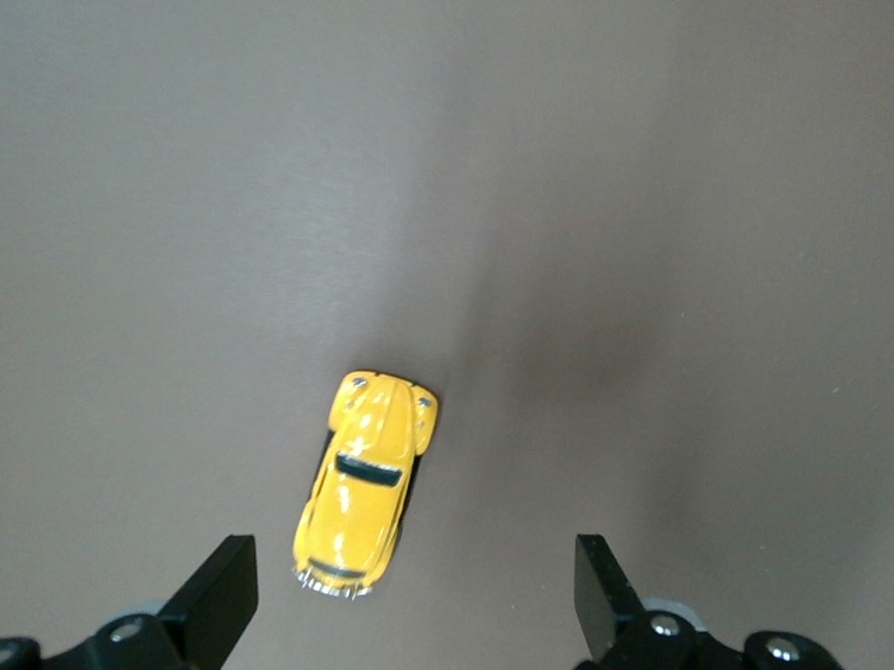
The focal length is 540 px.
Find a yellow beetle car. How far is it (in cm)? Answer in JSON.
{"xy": [383, 415], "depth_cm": 23.2}
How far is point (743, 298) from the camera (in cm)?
26.1
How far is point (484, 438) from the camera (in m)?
0.270
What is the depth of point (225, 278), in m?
0.251
